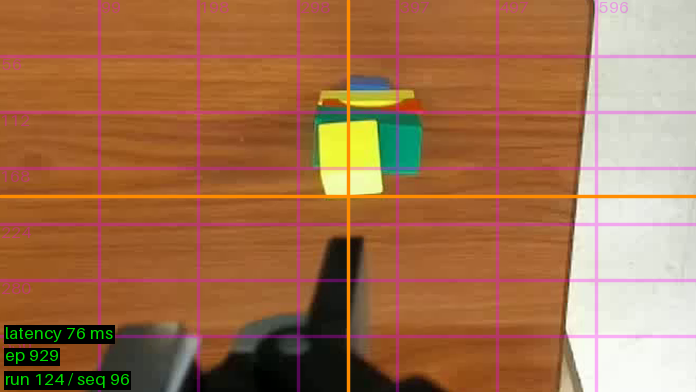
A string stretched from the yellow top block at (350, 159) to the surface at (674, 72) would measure 102.0 cm.
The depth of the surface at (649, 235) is 132.6 cm.
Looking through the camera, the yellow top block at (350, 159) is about 37.4 cm away.
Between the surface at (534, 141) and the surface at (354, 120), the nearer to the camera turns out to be the surface at (354, 120).
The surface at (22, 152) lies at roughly 56.2 cm from the camera.
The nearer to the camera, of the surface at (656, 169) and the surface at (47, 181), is the surface at (47, 181).
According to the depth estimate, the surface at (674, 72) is 122.3 cm from the camera.
